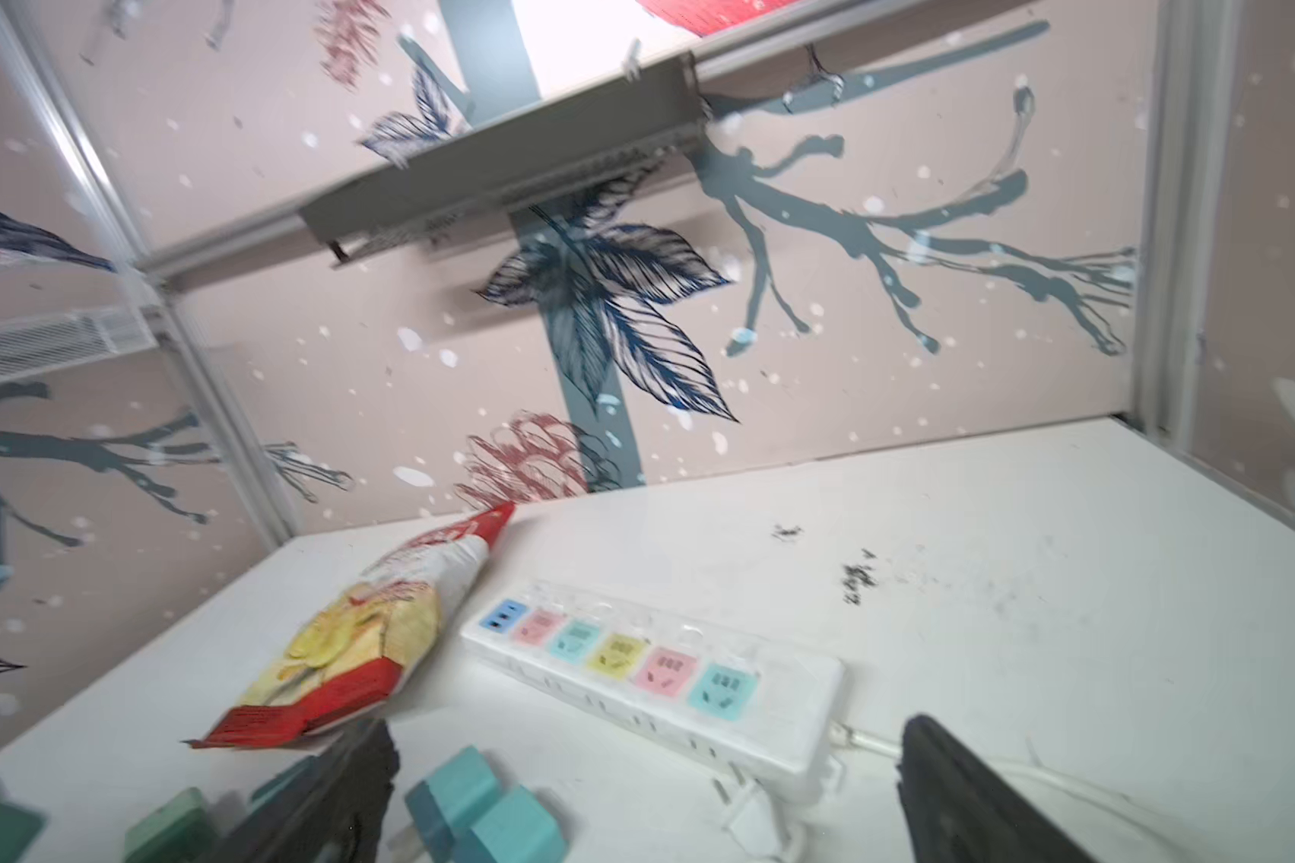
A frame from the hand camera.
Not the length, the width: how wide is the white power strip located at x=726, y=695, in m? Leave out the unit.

0.080

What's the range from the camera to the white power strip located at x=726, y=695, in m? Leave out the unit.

0.307

